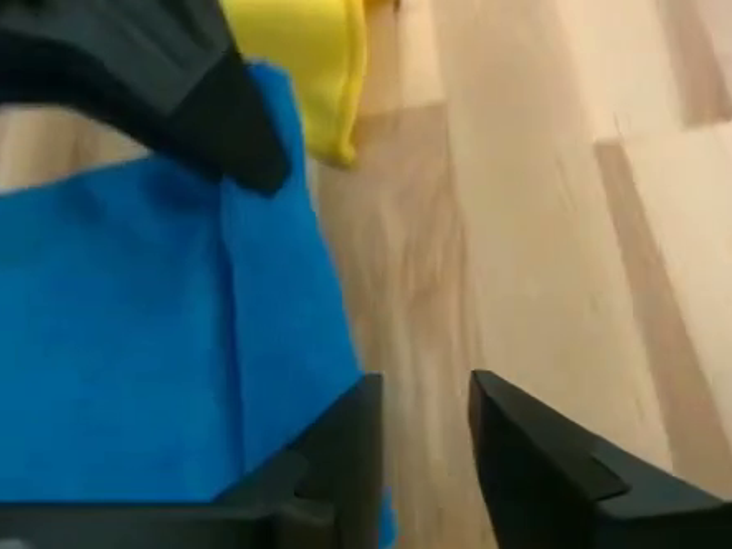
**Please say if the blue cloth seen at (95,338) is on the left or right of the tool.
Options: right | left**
left

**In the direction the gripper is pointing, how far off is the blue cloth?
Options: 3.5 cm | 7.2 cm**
7.2 cm

